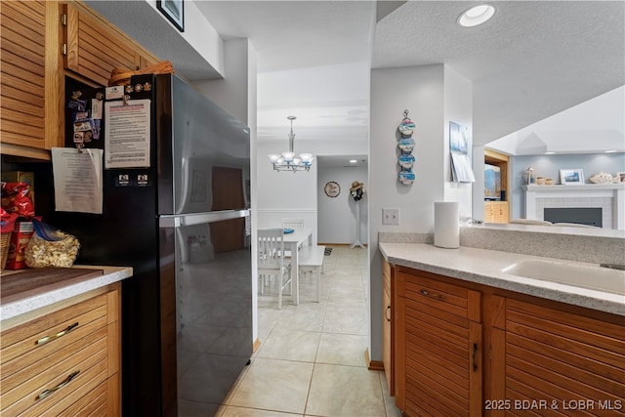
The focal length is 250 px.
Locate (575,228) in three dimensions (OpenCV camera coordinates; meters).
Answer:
(1.54, 0.11, 1.44)

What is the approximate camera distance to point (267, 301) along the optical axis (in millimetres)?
3057

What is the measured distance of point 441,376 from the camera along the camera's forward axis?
3.83ft

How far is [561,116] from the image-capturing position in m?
5.17

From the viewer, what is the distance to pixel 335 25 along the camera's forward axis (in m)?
1.76

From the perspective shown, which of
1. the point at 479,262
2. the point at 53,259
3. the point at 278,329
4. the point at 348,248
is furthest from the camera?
the point at 348,248

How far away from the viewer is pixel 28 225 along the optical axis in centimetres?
104

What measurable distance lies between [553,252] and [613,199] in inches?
237

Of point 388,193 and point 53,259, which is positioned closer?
point 53,259

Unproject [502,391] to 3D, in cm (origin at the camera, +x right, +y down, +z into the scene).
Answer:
(75, 72, 98)

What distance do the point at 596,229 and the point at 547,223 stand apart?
0.26 meters

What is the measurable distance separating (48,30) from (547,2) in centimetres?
226

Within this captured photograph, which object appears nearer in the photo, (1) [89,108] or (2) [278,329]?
(1) [89,108]

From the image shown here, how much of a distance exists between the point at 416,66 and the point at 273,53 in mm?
1173

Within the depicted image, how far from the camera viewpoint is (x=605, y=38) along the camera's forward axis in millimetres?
1437

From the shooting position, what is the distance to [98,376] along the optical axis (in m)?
0.95

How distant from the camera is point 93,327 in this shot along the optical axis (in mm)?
934

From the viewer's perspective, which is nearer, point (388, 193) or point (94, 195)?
point (94, 195)

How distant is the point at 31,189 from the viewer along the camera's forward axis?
1.15 metres

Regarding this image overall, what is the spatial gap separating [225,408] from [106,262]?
1.11m

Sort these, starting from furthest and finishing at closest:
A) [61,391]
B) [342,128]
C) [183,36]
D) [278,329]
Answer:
[342,128]
[278,329]
[183,36]
[61,391]

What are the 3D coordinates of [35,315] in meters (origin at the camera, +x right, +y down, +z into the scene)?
(-0.85, 0.33, 0.76)

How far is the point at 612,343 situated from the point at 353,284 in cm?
303
